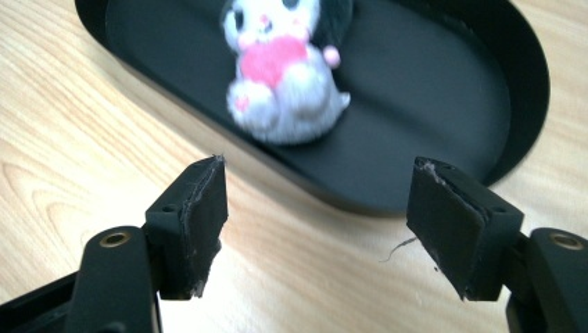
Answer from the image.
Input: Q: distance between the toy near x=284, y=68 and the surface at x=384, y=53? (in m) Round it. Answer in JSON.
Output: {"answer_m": 0.09}
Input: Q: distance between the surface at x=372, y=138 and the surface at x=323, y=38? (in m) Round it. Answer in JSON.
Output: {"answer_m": 0.06}
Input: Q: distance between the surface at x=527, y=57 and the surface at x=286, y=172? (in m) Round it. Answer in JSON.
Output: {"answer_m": 0.14}
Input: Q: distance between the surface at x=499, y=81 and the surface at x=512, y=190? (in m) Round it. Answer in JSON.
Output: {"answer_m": 0.07}
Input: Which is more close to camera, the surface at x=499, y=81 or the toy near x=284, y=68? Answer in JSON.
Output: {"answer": "toy near x=284, y=68"}
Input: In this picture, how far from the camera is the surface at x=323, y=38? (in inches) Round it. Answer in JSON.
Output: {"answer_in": 6}
